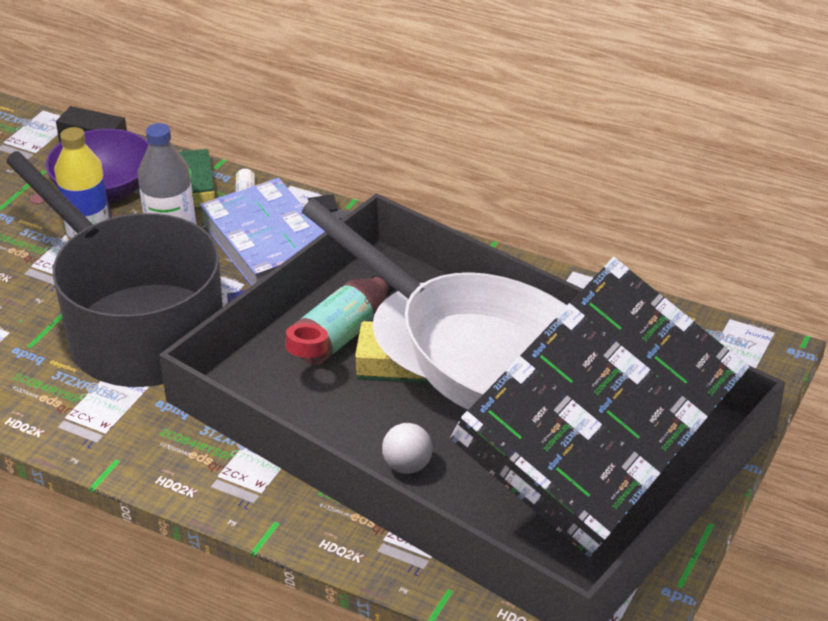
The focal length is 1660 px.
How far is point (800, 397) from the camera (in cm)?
199.2
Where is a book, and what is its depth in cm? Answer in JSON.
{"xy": [259, 227], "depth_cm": 219.3}
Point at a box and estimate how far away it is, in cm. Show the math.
Location: (598, 405)
Edge pixels: (530, 344), (669, 461)
Size in the image = √((669 - 530)² + (461 - 344)²) = 182 px
True size ≈ 19.0 cm
Depth = focal length · true size / size in the image = 1660 · 19.0 / 182 = 173.3 cm
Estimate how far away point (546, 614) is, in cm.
171.3
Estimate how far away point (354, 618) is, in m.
2.76
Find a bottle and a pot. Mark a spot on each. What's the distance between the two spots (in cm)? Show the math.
Bottle: pixel (347, 312), depth ≈ 202.3 cm
Pot: pixel (128, 284), depth ≈ 214.1 cm
Gap across the image ≈ 28.9 cm
Depth gap = 214.1 - 202.3 = 11.8 cm
Total distance = √(gap across the image² + depth gap²) = √(28.9² + 11.8²) = 31.2 cm
